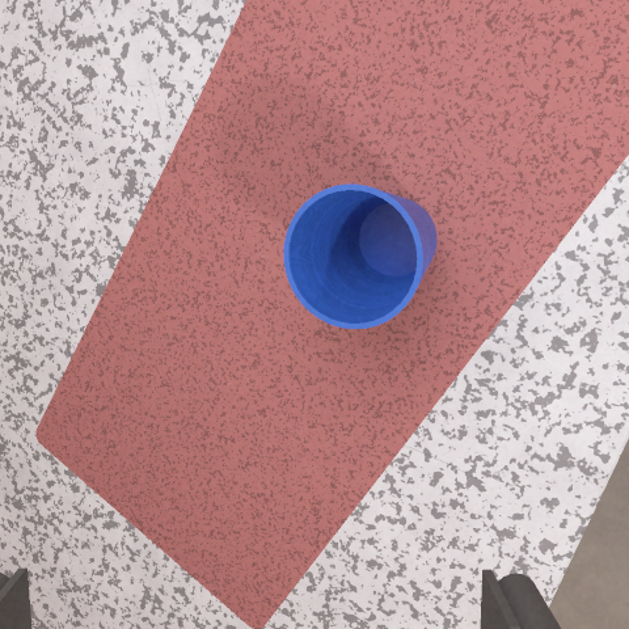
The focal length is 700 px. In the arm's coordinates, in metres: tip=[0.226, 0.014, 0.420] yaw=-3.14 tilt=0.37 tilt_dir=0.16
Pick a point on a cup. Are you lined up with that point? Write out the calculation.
Cup: pixel (358, 254)
Spot straight below the gripper: (489, 295)
Error right in the picture ≈ -0.081 m
Error up in the picture ≈ 0.022 m
Picture right, in the arm's axes = (cos(yaw), sin(yaw)) = (cos(-3.14), sin(-3.14)) = (-1.000, -0.002)
Picture up, in the arm's axes = (-sin(yaw), cos(yaw)) = (0.002, -1.000)
Move = error right × picture right + error up × picture up = -0.081 × (-1.000, -0.002) + 0.022 × (0.002, -1.000) = (0.081, -0.022) m
Target = tip + move = (0.226, 0.014) + (0.081, -0.022) = (0.307, -0.008) m
Distance to move = √(0.081² + (-0.022)²) = 0.084 m
Lined up (within 0.02 m)? 0.084 ≥ 0.02, so no
